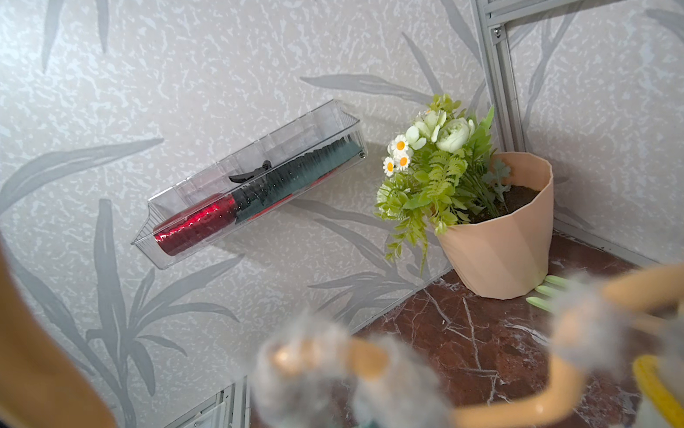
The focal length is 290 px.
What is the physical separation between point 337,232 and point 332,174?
168mm

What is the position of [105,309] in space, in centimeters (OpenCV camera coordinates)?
(-43.3, 16.4, 55.1)

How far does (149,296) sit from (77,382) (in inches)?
22.67

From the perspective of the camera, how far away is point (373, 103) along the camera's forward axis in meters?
0.541

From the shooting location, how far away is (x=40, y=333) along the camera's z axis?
0.241ft

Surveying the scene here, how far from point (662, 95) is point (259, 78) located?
545 mm

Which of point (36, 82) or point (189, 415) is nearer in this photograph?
point (36, 82)

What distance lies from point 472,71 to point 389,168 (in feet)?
1.097

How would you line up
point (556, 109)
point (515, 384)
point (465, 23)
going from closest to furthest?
1. point (515, 384)
2. point (556, 109)
3. point (465, 23)

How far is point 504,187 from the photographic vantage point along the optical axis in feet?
1.653

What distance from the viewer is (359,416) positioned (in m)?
0.061

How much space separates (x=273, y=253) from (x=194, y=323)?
0.211 meters

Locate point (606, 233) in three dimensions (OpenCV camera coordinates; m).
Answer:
(0.481, 0.033, 0.516)

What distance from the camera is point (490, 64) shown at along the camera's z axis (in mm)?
547

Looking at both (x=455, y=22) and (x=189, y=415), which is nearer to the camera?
(x=455, y=22)

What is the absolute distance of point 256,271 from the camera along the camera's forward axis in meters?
0.594

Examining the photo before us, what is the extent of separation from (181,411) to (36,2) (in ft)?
2.343

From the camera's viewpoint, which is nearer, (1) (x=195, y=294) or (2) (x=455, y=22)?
(2) (x=455, y=22)

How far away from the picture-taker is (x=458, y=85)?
1.855ft

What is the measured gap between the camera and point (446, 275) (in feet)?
2.025

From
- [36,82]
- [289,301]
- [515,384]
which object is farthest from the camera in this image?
[289,301]

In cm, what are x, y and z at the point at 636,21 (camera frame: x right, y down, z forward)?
(34.9, -21.2, 34.8)

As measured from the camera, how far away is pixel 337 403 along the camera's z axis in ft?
0.387
